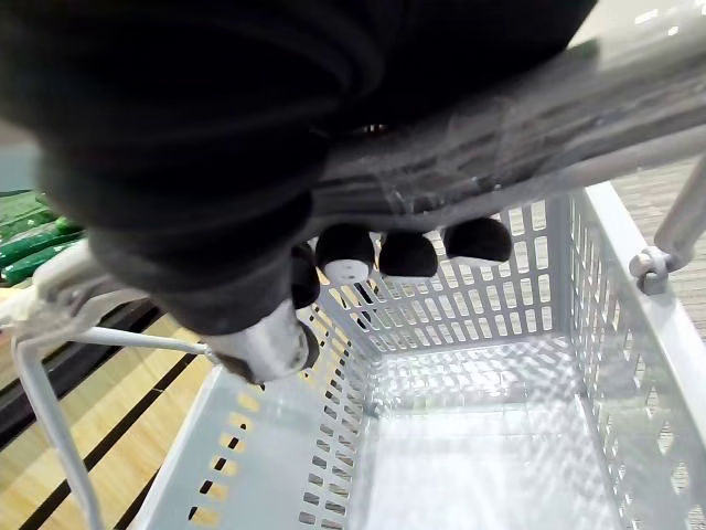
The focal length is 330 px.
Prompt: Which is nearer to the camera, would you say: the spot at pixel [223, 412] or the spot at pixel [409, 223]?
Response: the spot at pixel [409, 223]

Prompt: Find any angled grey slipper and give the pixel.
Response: I can't see the angled grey slipper here.

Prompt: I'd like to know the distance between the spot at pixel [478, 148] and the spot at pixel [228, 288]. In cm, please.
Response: ~5.8 centimetres

